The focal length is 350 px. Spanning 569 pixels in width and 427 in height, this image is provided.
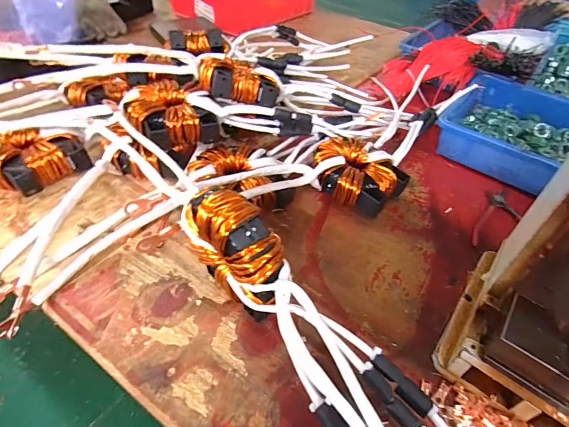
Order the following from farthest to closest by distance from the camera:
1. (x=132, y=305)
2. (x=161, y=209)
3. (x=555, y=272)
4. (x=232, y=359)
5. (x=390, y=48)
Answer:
(x=390, y=48) → (x=161, y=209) → (x=132, y=305) → (x=232, y=359) → (x=555, y=272)

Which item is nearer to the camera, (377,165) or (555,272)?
(555,272)

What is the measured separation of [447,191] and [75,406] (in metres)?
1.085

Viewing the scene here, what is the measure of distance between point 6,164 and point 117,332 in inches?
11.97

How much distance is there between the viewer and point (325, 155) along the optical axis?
541 millimetres

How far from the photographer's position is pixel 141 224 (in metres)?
0.478

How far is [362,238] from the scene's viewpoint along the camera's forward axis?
498 mm

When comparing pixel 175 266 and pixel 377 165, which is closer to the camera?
pixel 175 266

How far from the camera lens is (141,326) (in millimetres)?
402

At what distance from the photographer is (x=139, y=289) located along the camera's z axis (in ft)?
1.428

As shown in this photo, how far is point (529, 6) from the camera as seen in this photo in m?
0.937

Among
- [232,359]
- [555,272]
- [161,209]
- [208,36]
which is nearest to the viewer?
[555,272]

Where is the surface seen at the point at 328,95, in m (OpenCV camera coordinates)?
(0.083, -0.217, 0.630)

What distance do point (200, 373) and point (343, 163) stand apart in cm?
33.7

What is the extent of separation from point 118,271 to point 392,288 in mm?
349

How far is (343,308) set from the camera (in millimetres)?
421

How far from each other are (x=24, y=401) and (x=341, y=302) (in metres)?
1.035

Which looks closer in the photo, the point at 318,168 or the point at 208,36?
the point at 318,168

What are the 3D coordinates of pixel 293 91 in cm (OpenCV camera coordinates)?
(1.7, -21.4, 60.7)

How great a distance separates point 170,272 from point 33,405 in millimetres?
870

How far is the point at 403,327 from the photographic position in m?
0.406

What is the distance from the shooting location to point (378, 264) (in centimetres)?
47.0

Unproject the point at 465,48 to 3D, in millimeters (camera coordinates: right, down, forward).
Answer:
(406, -369, 736)
